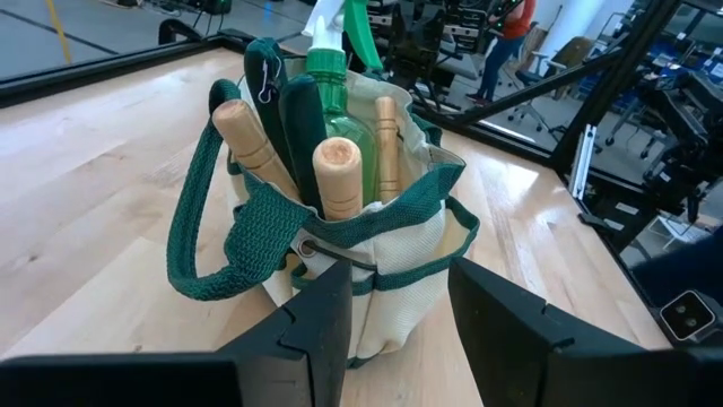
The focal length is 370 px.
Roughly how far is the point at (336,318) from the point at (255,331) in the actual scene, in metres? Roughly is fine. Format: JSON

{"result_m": 0.02}

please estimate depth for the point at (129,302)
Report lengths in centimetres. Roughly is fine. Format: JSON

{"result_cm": 24}

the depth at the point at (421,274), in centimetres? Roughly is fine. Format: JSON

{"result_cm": 18}

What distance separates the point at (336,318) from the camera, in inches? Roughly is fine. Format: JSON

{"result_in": 3}

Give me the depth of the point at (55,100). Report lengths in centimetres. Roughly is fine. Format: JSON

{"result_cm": 39}

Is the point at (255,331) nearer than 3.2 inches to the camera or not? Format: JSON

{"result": true}

